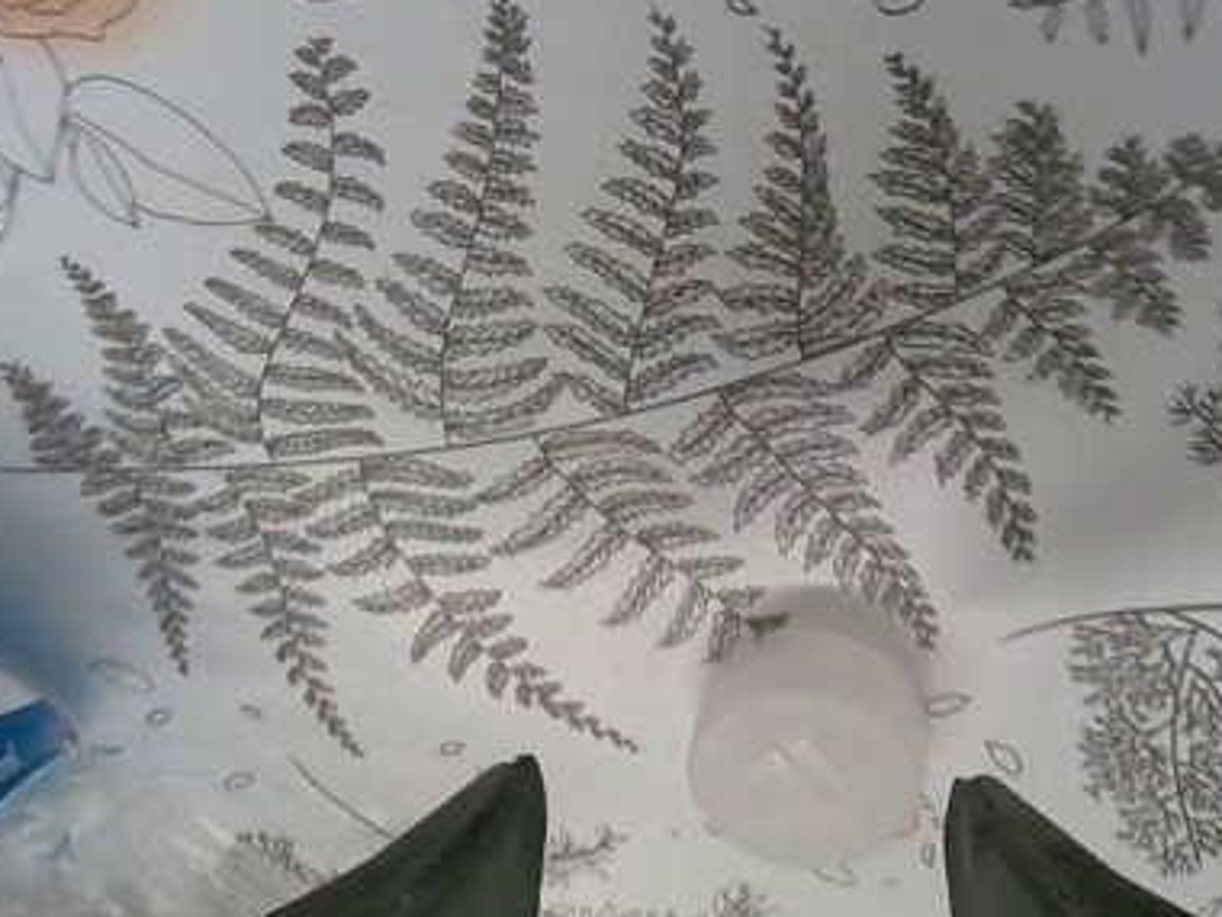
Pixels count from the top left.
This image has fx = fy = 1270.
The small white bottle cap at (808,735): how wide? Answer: Probably around 3.2 centimeters.
